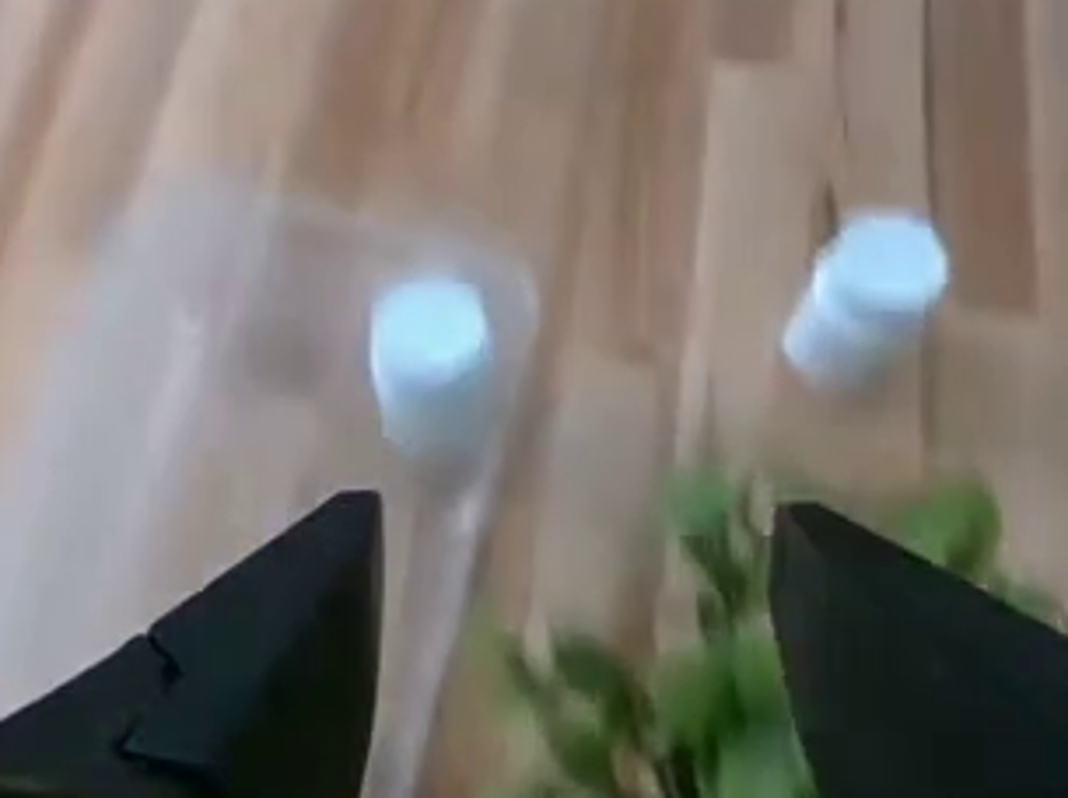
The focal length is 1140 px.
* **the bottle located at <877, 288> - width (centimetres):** 4
